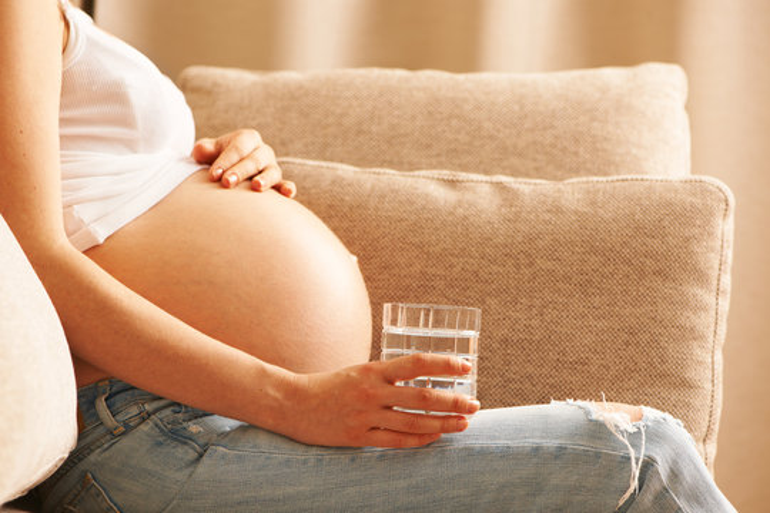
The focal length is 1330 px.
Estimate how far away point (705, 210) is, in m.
1.30
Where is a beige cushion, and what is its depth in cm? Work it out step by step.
Pixel: (458, 116)
Endpoints: (193, 107), (685, 128)
Span in pixels = sqrt((685 - 193)^2 + (128 - 107)^2) = 492 px
True span ≈ 55.3 cm
Distance from the camera = focal length * true span / span in pixels = 1330 * 55.3 / 492 = 149.5 cm
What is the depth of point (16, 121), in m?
1.03
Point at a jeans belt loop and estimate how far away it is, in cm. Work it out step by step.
Pixel: (106, 411)
Endpoints: (99, 382), (114, 435)
Span in pixels = sqrt((114 - 99)^2 + (435 - 382)^2) = 55 px
True span ≈ 4.3 cm
Distance from the camera = focal length * true span / span in pixels = 1330 * 4.3 / 55 = 104.0 cm
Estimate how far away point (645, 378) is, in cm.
125.9
